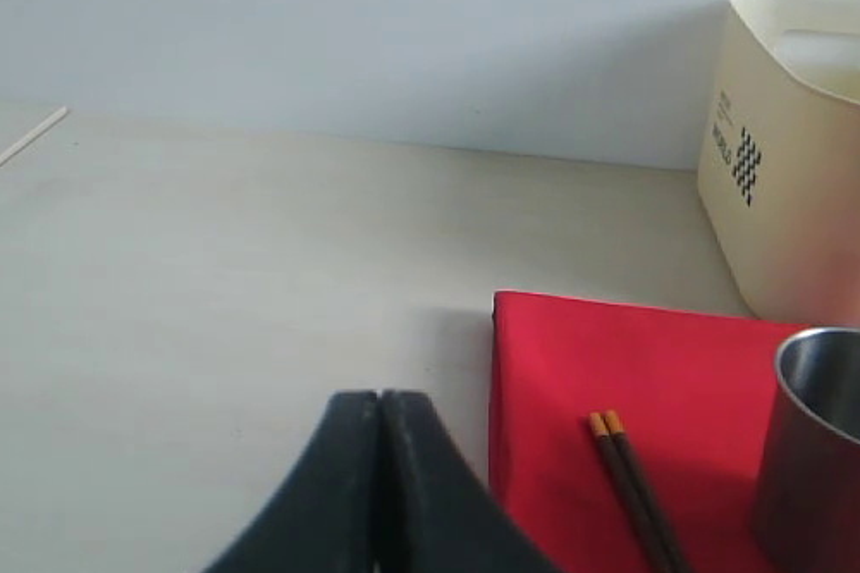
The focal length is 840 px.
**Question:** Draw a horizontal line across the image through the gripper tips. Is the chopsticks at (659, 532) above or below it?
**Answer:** Below

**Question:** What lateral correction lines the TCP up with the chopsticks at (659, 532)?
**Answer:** Right: 103 millimeters

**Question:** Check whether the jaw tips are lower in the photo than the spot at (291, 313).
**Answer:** Yes

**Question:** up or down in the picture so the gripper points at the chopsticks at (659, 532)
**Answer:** Down

